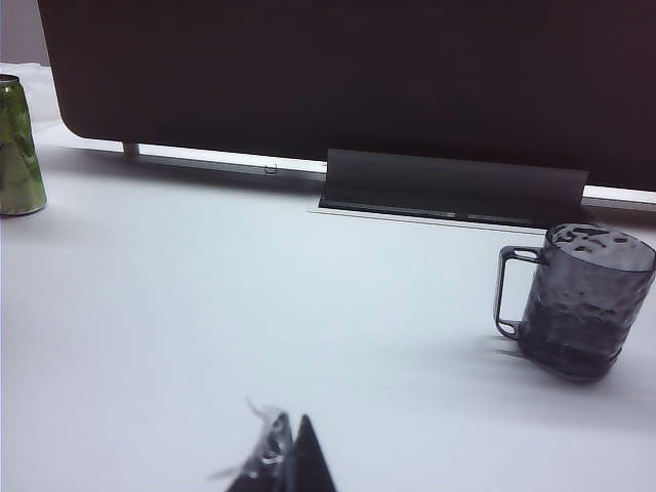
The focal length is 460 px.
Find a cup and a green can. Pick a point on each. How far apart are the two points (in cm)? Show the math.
Cup: pixel (592, 279), depth ≈ 32.0 cm
Green can: pixel (22, 181), depth ≈ 51.2 cm
Difference in the image plane ≈ 52.8 cm
Depth difference = 51.2 − 32.0 = 19.2 cm
Total distance = √(difference in the image plane² + depth difference²) = √(52.8² + 19.2²) = 56.2 cm
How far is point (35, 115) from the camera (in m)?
0.795
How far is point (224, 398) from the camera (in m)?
0.317
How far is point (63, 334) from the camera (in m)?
0.362
